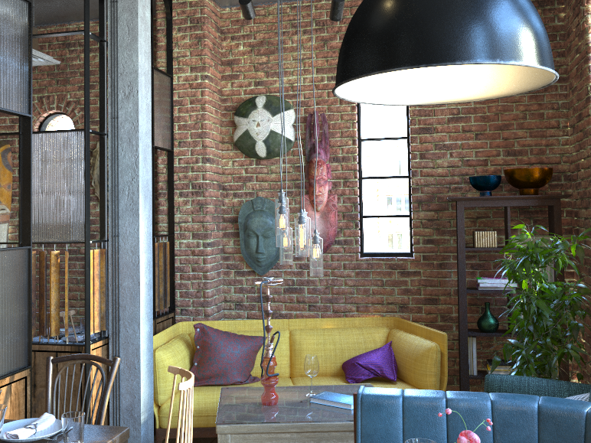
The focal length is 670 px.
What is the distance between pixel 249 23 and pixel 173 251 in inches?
78.1

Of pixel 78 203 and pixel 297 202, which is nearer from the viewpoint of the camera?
pixel 78 203

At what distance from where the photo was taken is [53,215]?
3.95 m

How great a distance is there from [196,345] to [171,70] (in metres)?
2.15

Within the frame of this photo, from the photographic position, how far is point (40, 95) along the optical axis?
19.4ft

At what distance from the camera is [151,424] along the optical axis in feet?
14.0

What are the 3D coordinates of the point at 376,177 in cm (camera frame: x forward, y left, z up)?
(543, -64, 36)

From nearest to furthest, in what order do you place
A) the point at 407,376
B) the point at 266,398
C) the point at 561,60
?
1. the point at 266,398
2. the point at 407,376
3. the point at 561,60

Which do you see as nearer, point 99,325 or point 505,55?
point 505,55

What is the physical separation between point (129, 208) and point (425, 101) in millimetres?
2619

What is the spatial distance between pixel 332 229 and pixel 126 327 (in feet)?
6.25

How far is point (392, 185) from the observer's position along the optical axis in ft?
17.8

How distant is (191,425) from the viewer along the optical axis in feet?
7.83

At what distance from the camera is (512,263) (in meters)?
4.04

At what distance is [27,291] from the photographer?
3339mm

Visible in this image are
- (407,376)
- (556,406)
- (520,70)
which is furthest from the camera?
(407,376)

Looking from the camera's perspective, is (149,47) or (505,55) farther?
(149,47)

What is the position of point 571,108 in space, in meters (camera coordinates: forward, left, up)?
(4.97, -2.00, 0.82)

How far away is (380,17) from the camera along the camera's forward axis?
1488 mm

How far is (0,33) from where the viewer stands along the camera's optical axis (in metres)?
3.10

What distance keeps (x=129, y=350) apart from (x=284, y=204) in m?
1.33

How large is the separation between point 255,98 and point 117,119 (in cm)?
155

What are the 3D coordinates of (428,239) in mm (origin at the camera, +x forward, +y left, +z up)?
(5264, -1017, -132)
